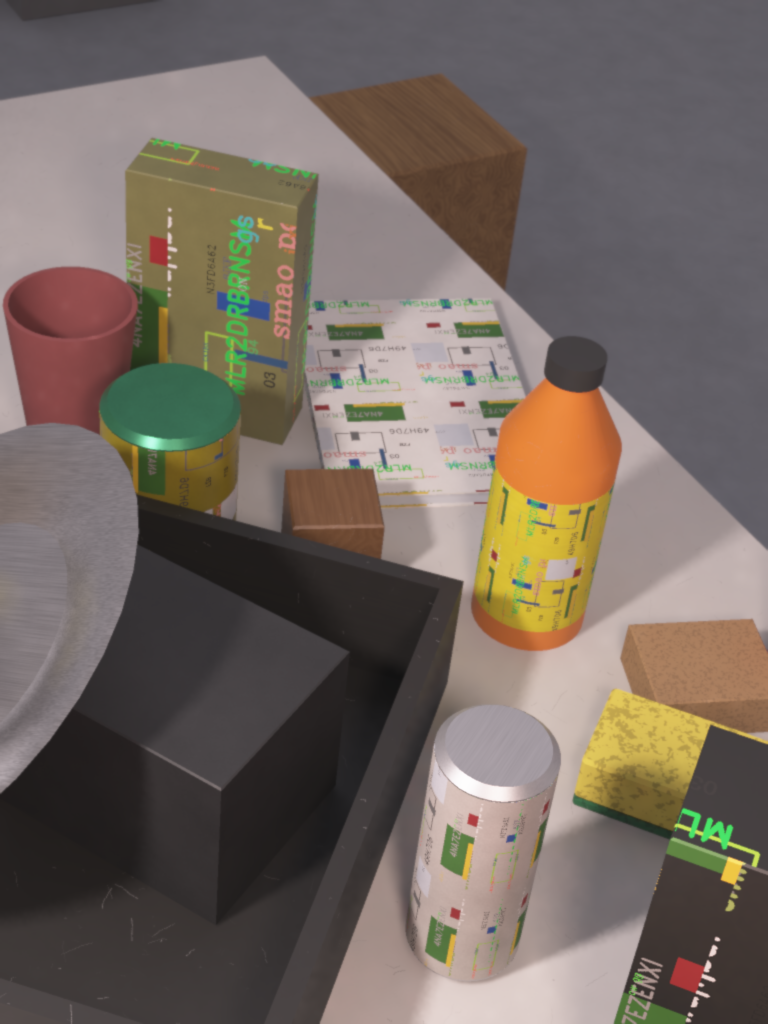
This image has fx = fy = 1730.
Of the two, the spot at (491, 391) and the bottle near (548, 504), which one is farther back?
The spot at (491, 391).

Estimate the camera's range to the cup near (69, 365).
About 96.0 centimetres.

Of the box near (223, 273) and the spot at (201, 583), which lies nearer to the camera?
The spot at (201, 583).

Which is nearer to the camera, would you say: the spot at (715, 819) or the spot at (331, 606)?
The spot at (715, 819).

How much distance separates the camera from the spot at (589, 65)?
About 305.4 centimetres.

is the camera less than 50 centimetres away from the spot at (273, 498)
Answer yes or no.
No.

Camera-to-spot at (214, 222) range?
About 97.5 centimetres.

